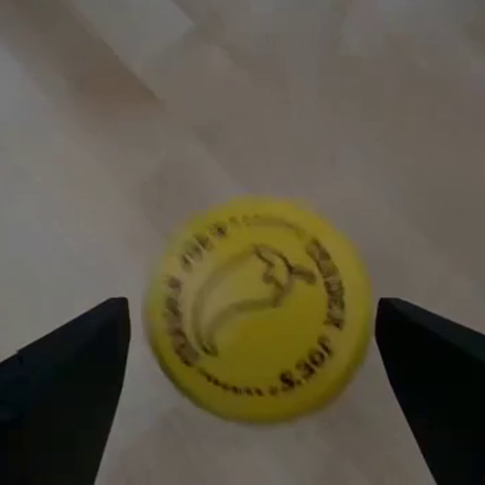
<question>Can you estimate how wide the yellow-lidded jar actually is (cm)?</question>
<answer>4.5 centimetres.</answer>
